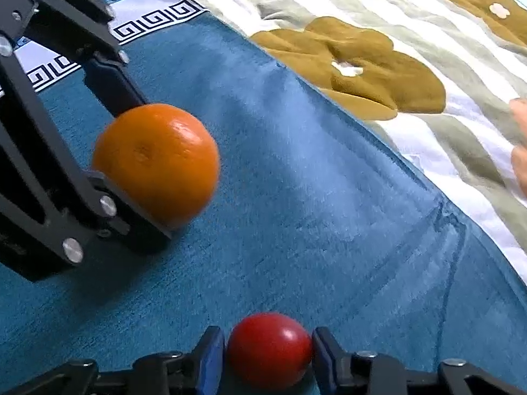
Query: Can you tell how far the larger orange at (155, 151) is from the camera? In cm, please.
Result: 15.0 centimeters
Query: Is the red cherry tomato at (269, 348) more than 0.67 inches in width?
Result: Yep
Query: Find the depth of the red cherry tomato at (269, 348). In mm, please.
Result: 132 millimeters
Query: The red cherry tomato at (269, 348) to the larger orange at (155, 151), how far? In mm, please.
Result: 85 millimeters
